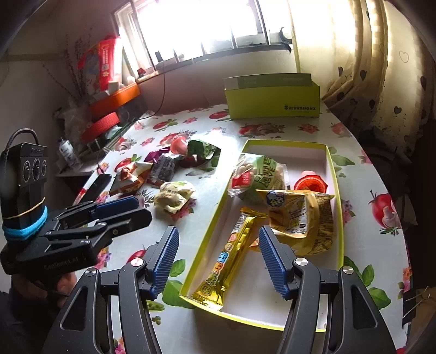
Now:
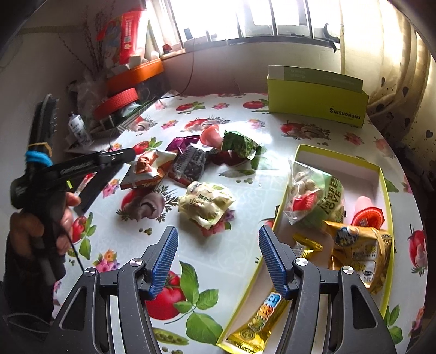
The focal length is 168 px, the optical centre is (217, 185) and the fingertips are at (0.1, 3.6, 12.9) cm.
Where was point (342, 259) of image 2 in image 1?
[279, 219]
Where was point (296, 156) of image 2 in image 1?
[243, 149]
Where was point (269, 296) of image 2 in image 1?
[220, 255]
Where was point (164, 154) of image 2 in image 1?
[142, 164]
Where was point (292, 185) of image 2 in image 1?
[234, 170]
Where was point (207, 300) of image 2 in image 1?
[177, 268]
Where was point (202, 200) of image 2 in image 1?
[170, 193]
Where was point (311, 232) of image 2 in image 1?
[256, 205]
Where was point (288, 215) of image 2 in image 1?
[230, 191]
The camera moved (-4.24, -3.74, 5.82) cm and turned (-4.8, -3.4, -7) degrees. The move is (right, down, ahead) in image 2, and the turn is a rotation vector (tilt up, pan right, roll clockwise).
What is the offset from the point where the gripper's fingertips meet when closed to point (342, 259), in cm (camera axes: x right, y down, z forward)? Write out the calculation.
Same point in image 1: (279, 219)
Lens distortion: too large to triangulate
Estimated depth ≈ 11.2 cm
Right of the camera ≈ 11.6 cm
Down from the camera ≈ 6.9 cm
Offset = (right, down, depth) − fingertips = (11.6, 6.9, 11.2) − (0.1, 3.6, 12.9) = (11.5, 3.3, -1.7) cm
Between the fingers? no
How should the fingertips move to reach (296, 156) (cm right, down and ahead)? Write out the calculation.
Same point in image 1: (243, 149)
Lens distortion: too large to triangulate
Estimated depth ≈ 22.3 cm
Right of the camera ≈ 11.4 cm
Down from the camera ≈ -4.2 cm
Offset = (right, down, depth) − fingertips = (11.4, -4.2, 22.3) − (0.1, 3.6, 12.9) = (11.3, -7.8, 9.4) cm
Between the fingers? no
